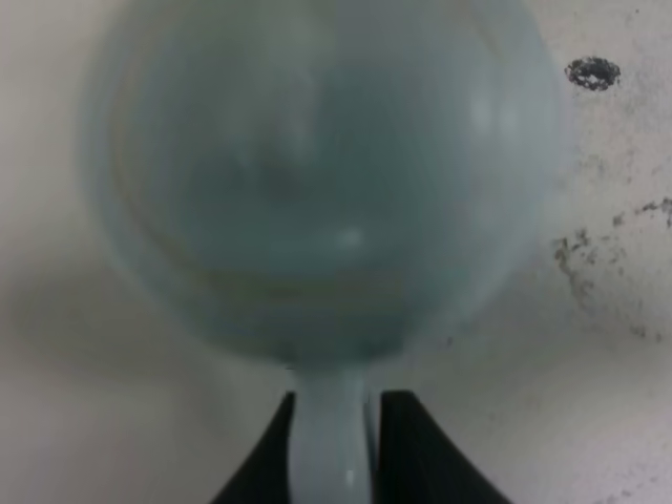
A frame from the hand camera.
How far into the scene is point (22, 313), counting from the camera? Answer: 16.1 cm
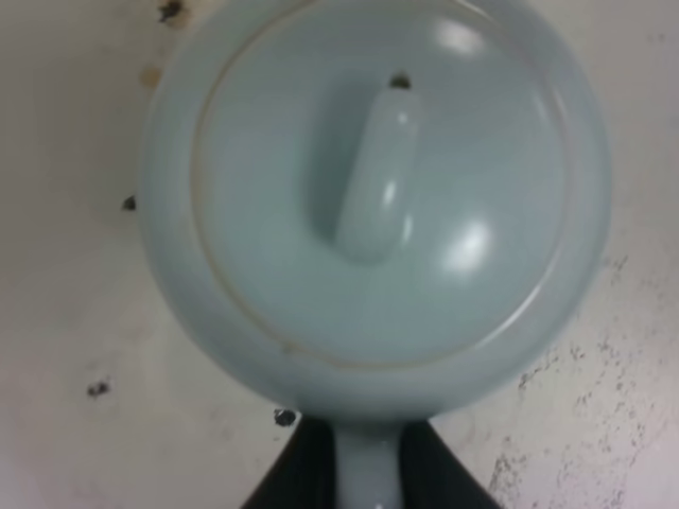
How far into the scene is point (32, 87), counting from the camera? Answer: 28.0 cm
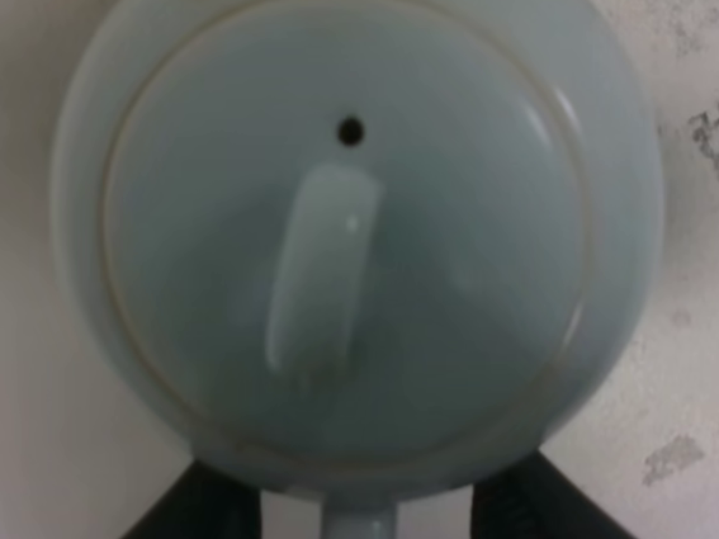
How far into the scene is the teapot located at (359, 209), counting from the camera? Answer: 6.9 cm
